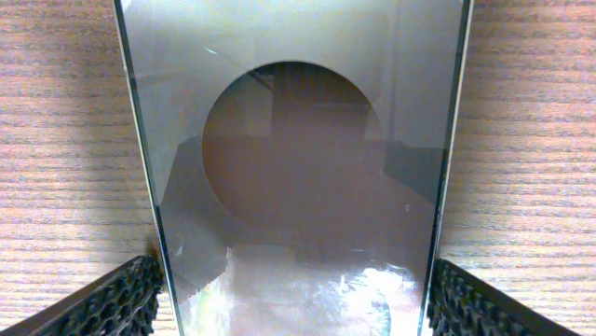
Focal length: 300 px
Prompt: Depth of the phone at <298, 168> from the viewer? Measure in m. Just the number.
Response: 0.078

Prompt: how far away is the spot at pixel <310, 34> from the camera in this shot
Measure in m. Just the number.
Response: 0.067

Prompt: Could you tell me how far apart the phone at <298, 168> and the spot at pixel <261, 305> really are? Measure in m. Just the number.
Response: 0.046

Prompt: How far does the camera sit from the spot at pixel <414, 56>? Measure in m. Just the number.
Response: 0.068

